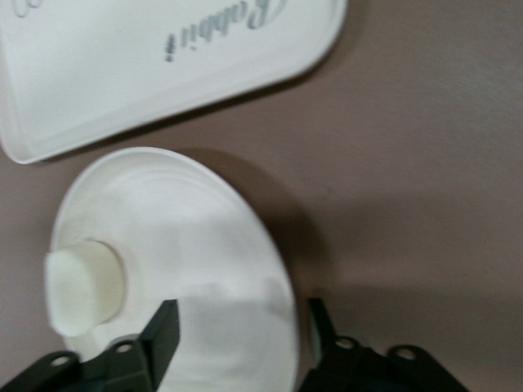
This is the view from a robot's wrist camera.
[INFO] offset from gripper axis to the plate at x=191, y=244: left: 3.4 cm, then up: 2.5 cm
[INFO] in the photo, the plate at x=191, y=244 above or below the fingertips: above
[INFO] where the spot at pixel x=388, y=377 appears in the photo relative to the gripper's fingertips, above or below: below
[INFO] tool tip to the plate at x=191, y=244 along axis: 4.0 cm
